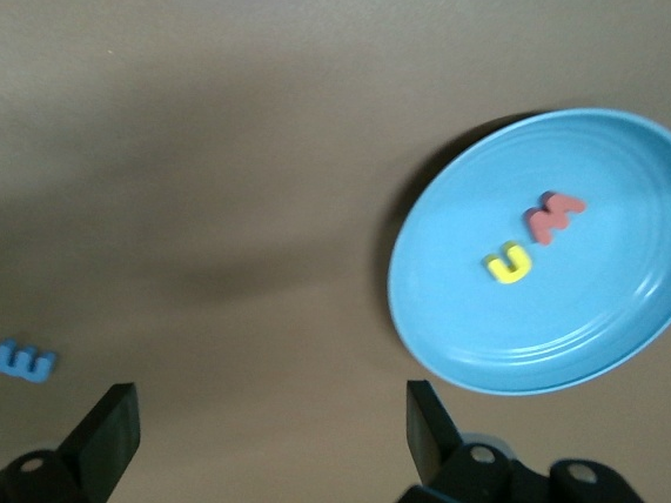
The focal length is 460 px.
### how far left or right do the fingers have to go to be in line with the blue plate near <595, 300>
0.214m right, approximately.

### How far is it, along the gripper's heading, from the fingertips to the blue plate near <595, 300>?
I'd say 0.145m.

